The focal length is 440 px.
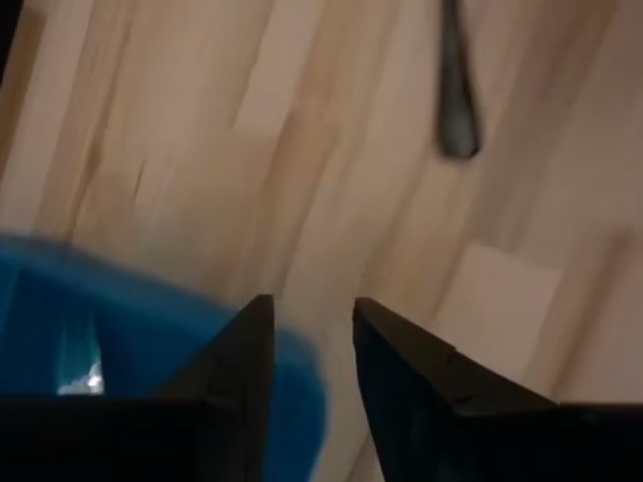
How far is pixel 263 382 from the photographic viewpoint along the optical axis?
0.239ft

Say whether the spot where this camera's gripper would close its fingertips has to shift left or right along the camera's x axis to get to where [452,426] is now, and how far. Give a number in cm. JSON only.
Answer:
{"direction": "right", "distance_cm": 1.7}

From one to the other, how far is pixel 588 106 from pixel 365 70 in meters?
0.096

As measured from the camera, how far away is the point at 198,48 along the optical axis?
0.680 ft

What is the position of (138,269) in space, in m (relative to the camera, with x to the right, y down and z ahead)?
(-0.093, 0.015, 0.212)

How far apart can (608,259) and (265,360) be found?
177 mm

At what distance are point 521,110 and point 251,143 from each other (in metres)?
0.121

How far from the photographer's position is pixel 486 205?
19.8 centimetres

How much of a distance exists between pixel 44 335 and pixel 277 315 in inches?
4.94

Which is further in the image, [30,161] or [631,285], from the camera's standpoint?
[30,161]

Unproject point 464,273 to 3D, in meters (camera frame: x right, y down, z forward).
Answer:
(0.063, 0.015, 0.199)

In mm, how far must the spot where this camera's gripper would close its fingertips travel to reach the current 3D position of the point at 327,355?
100

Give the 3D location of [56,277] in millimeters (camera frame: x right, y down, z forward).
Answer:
(-97, 14, 150)

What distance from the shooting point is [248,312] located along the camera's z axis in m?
0.091

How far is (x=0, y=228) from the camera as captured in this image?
218 millimetres

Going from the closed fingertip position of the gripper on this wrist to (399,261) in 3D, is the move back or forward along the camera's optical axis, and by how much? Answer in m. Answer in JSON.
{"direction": "forward", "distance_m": 0.091}

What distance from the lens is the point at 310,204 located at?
0.670ft

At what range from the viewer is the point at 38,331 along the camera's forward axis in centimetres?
21.5

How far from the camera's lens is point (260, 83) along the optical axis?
205 millimetres

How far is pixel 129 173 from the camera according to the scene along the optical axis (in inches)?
8.32

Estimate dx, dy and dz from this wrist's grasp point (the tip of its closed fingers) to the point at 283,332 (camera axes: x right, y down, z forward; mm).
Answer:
(-19, 24, 96)

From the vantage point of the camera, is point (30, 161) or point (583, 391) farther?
point (30, 161)

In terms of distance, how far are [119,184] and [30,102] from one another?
6.8cm

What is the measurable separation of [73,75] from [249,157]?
0.343ft
